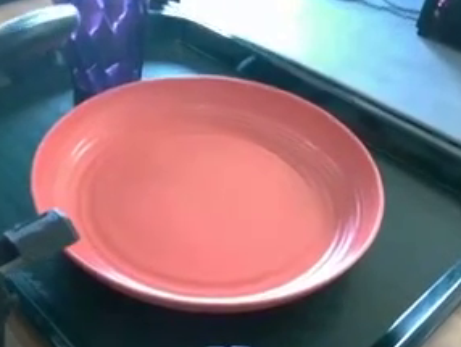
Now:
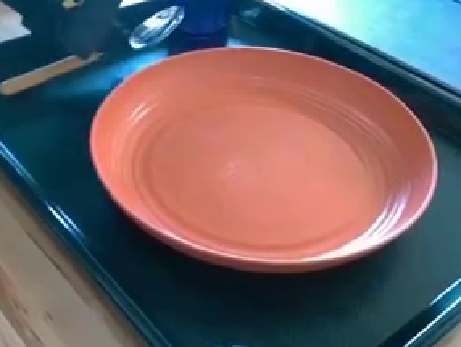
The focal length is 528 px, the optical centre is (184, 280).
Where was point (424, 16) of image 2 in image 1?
[368, 30]
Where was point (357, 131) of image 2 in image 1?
[303, 159]
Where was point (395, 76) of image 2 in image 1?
[339, 101]
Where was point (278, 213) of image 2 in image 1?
[227, 248]
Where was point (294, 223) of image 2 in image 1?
[244, 257]
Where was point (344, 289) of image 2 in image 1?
[297, 324]
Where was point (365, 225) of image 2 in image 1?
[318, 255]
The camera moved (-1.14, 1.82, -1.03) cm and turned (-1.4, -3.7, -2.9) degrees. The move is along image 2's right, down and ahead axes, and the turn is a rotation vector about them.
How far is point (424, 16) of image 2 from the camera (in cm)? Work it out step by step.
Match in image 1: (368, 30)
Lens distortion: small
Corrected for the turn = (368, 30) rotated by (1.4, 3.7, 2.9) degrees = (423, 18)
Disparity in y = 18 - 16 = 2 px, too small to triangulate
Depth ≈ 256.6 cm
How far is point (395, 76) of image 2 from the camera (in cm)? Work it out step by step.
Match in image 1: (339, 101)
Lens distortion: small
Corrected for the turn = (339, 101) rotated by (1.4, 3.7, 2.9) degrees = (388, 92)
Disparity in y = 92 - 76 = 16 px
Pixels from centre = 92 - 280 = -188 px
Depth = (focal length × move down - pixels from centre × move ahead) / disparity = (528 × 1.82 - (-188) × (-1.03)) / 16 = (960.96 - 193.64) / 16 = 767.32 / 16 = 48.0 cm
